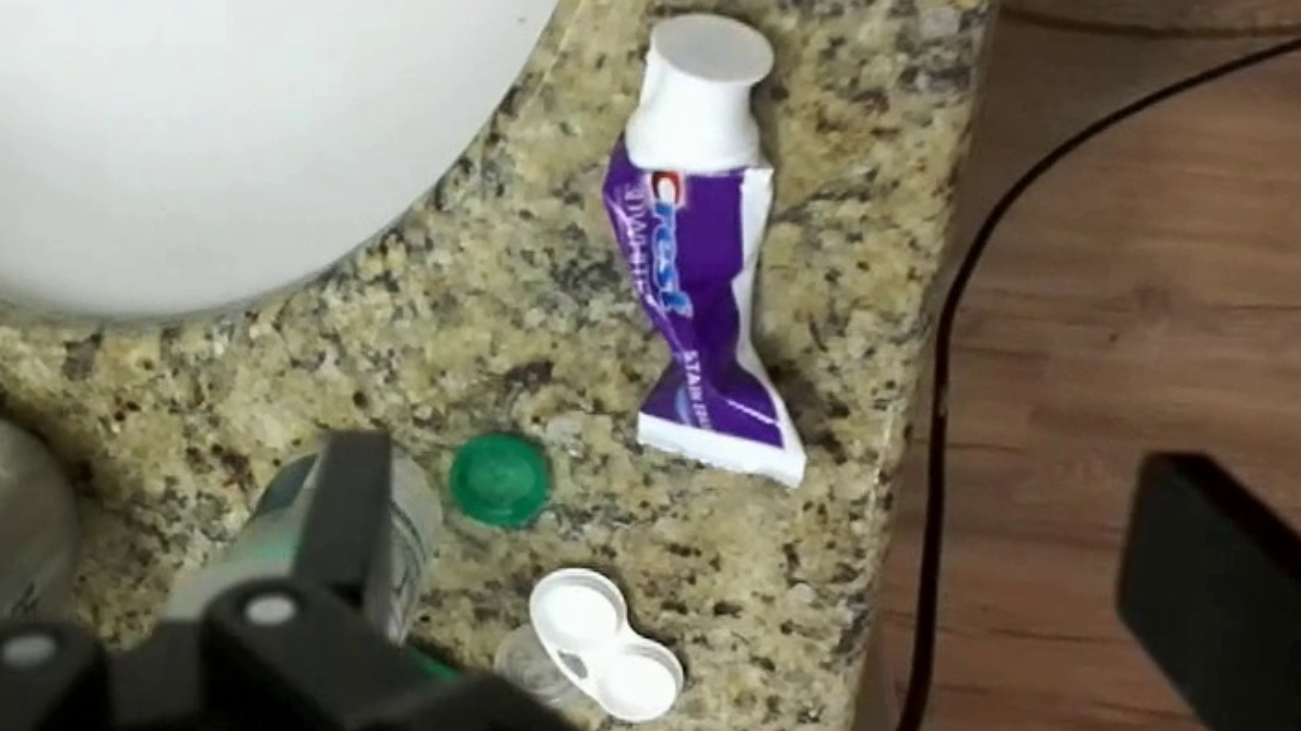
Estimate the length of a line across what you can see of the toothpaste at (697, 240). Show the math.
Real size ≈ 13.2 cm
Endpoints: (681, 16), (714, 466)
Apparent size = sqrt((714 - 681)^2 + (466 - 16)^2) = 451 px
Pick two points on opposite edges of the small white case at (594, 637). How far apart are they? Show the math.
Real size ≈ 6.3 cm
Endpoints: (544, 578), (661, 716)
Apparent size = sqrt((661 - 544)^2 + (716 - 578)^2) = 181 px
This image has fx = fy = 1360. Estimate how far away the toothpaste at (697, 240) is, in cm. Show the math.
Distance = focal length * real size / apparent size = 1360 * 13.2 / 451 = 39.8 cm
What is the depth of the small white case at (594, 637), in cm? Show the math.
Distance = focal length * real size / apparent size = 1360 * 6.3 / 181 = 47.3 cm
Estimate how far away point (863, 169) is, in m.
0.376
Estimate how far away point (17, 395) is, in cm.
47.2
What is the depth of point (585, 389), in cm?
42.4
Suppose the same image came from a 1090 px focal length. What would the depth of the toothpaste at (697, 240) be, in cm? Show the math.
Distance = focal length * real size / apparent size = 1090 * 13.2 / 451 = 31.9 cm
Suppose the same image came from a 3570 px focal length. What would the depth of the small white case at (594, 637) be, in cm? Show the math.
Distance = focal length * real size / apparent size = 3570 * 6.3 / 181 = 124.3 cm
